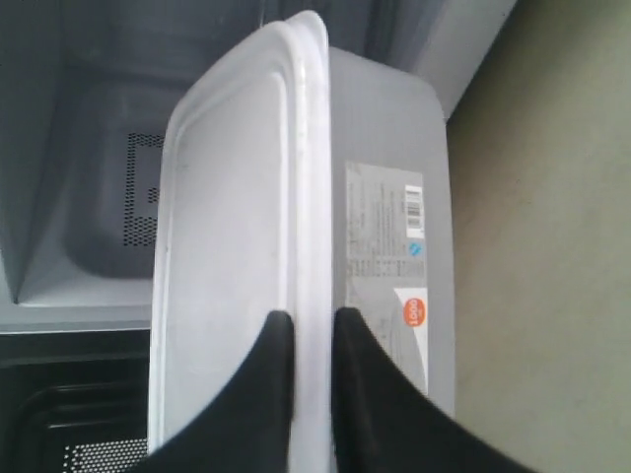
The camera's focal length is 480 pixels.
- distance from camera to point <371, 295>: 132 millimetres.
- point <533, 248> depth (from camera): 213 millimetres.
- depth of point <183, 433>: 68 millimetres.
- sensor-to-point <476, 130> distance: 258 millimetres.
